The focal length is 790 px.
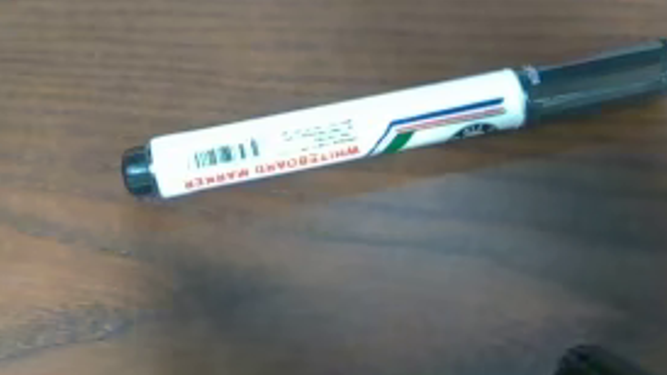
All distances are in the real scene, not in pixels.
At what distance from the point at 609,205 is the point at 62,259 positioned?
13.6 cm

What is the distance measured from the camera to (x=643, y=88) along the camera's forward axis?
0.21 meters

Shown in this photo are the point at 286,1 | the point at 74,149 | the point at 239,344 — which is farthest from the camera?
the point at 286,1

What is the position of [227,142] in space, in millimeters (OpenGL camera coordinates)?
(-27, 11, -197)

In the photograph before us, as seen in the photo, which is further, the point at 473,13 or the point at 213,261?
the point at 473,13

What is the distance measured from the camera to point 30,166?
0.691 ft

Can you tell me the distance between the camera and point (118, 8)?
234 millimetres

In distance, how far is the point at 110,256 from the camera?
200 mm

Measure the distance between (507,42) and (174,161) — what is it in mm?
99

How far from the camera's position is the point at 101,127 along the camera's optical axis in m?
0.22

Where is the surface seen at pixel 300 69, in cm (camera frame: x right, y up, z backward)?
(-1.0, 3.3, -22.5)

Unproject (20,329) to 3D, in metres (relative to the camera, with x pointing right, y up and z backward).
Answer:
(-0.079, -0.036, -0.191)

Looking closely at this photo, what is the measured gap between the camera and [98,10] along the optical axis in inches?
9.20

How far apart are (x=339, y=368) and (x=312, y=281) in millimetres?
22

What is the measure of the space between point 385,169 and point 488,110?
29 mm

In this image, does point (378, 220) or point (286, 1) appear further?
point (286, 1)

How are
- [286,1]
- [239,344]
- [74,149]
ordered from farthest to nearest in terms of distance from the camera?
[286,1], [74,149], [239,344]

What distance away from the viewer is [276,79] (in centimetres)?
22.3

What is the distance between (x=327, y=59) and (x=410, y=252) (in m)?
0.06

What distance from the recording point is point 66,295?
7.70 inches

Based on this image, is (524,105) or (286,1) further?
(286,1)

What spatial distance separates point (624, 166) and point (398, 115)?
0.188 ft

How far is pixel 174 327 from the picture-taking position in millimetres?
193
